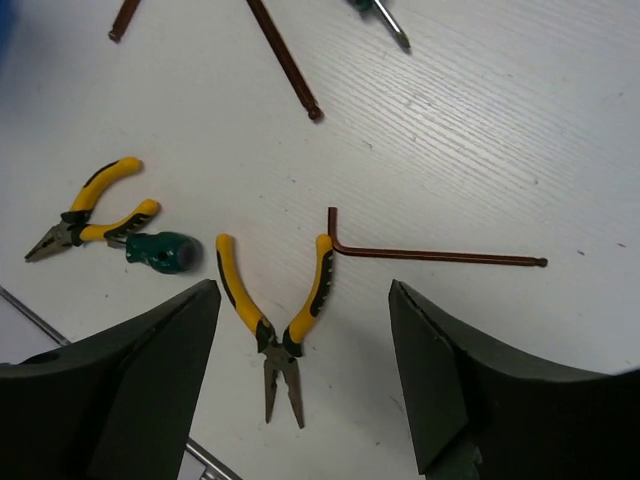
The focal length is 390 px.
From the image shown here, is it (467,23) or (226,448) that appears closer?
(467,23)

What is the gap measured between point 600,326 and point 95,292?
405 millimetres

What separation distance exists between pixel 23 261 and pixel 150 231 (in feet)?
0.53

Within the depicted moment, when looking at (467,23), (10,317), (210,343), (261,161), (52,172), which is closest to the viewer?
(210,343)

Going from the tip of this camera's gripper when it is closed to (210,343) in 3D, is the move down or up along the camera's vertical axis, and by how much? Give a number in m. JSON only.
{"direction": "down", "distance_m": 0.018}

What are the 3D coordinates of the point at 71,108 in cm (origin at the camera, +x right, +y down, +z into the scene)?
(-22.3, -12.4, 34.8)

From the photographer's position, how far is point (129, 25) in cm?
32.0

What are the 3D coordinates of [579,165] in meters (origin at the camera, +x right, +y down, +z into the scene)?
(0.159, -0.049, 0.237)

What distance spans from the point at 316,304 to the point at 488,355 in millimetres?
209

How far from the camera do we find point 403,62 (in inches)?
10.27

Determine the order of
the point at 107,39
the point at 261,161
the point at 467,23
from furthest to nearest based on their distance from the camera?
the point at 107,39
the point at 261,161
the point at 467,23

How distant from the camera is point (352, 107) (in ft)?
0.90

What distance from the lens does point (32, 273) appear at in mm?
384

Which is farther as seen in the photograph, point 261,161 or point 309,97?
point 261,161

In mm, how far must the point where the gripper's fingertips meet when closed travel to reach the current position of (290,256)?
153

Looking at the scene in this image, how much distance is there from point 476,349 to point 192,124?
29.2 centimetres

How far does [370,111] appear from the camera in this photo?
0.27 metres

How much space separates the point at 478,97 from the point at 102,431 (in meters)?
0.26

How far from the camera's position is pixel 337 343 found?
297 mm

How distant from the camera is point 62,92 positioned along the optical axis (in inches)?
13.73

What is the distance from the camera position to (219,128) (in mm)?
307

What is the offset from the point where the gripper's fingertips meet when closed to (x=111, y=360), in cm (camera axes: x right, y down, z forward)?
(-3.4, 0.6, -7.4)

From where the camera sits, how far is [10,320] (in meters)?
0.40

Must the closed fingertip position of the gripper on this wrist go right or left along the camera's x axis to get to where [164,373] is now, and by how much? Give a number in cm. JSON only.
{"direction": "left", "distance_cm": 3.3}

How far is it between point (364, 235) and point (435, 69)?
0.12m

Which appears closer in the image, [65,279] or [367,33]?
[367,33]

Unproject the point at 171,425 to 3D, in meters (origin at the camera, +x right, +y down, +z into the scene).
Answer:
(-0.040, 0.048, 0.103)
